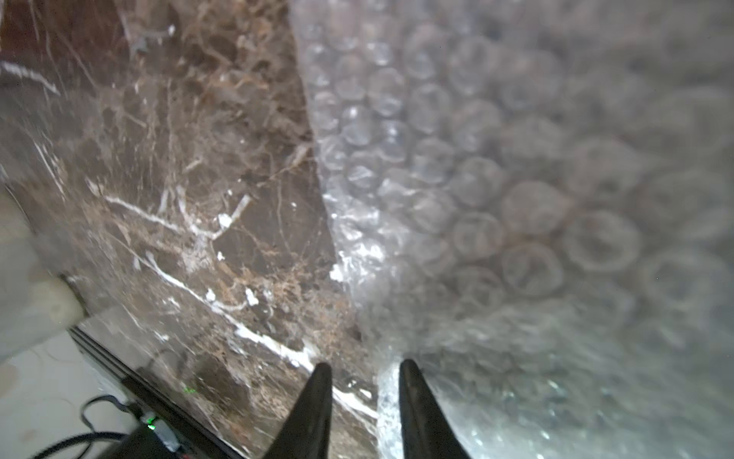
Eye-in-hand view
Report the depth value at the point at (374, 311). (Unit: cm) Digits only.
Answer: 9.6
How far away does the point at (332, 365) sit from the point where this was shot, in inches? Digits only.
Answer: 4.8
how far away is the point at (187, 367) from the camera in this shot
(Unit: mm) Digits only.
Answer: 221
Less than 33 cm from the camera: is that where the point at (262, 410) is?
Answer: Yes.
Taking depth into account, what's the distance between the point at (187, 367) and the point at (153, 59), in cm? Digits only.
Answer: 22.0
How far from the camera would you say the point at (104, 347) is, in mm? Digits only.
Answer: 354
